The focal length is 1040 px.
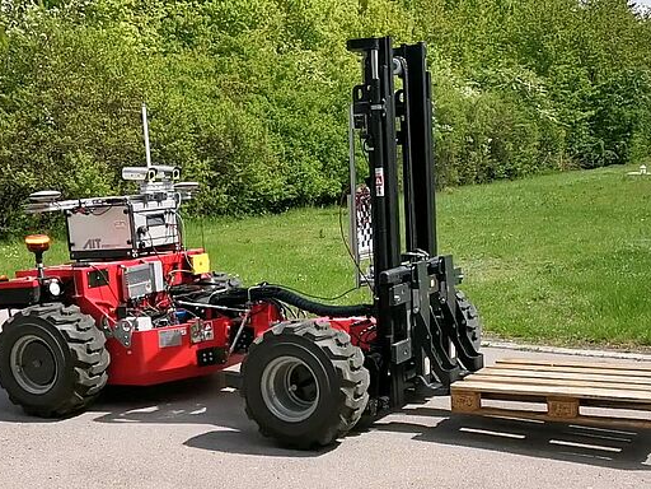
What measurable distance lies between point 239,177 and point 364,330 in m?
23.8

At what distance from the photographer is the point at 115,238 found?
362 inches

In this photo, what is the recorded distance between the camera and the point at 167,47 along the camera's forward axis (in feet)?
124

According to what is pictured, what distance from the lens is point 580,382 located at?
287 inches

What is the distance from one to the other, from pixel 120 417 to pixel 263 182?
23.4 meters

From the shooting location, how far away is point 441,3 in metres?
60.6

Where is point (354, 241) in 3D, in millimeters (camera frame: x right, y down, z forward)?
(215, -24, 7763)

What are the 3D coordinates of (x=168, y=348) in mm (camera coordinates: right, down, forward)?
(-1297, 856, 8580)

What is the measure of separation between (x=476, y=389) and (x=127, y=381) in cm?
301

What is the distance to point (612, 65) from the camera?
198 ft

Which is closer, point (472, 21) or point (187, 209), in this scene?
point (187, 209)

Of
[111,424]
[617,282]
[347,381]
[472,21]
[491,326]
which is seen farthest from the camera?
[472,21]

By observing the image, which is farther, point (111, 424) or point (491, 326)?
point (491, 326)

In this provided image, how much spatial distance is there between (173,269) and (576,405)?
4156mm

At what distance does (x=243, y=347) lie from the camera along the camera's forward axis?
8.91 meters

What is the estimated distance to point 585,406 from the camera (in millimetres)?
7595

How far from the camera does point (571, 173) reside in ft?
163

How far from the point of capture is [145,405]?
8.90 meters

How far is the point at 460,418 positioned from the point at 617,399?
1465mm

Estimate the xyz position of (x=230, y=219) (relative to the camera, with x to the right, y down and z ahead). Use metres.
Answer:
(-2.85, -0.75, 31.21)

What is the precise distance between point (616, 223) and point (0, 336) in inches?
682

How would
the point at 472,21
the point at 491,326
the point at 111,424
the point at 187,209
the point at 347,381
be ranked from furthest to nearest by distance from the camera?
the point at 472,21, the point at 187,209, the point at 491,326, the point at 111,424, the point at 347,381

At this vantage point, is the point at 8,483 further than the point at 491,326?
No
